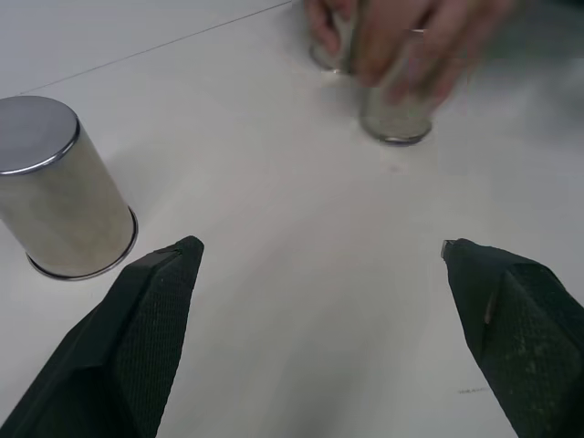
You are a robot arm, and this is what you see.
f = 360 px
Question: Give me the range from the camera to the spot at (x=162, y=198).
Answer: Approximately 9.2 inches.

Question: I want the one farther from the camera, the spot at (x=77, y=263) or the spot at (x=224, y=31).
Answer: The farther one is the spot at (x=224, y=31).

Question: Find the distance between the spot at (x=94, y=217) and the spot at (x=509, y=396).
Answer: Looks like 7.4 inches.

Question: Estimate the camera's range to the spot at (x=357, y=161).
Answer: It's roughly 10.8 inches from the lens.

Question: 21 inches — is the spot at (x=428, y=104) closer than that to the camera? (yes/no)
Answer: Yes.

